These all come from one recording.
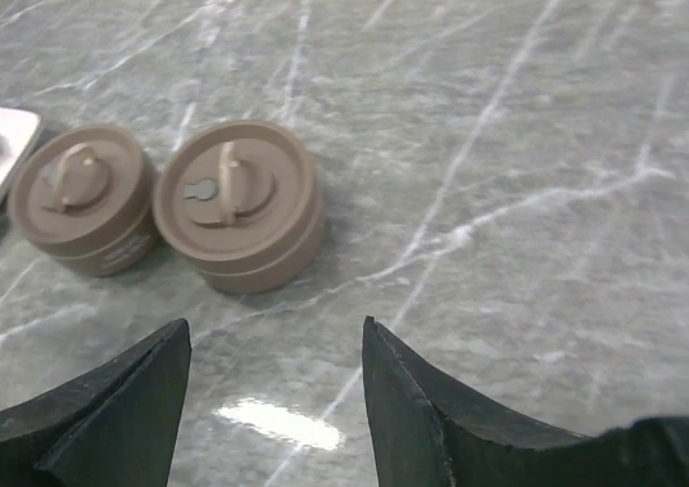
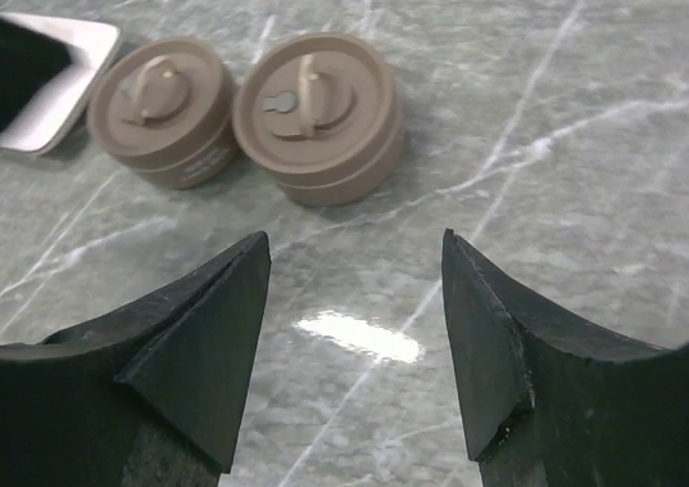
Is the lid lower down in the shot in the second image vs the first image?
No.
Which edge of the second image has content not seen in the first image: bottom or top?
Bottom.
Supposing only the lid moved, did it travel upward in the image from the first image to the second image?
Yes.
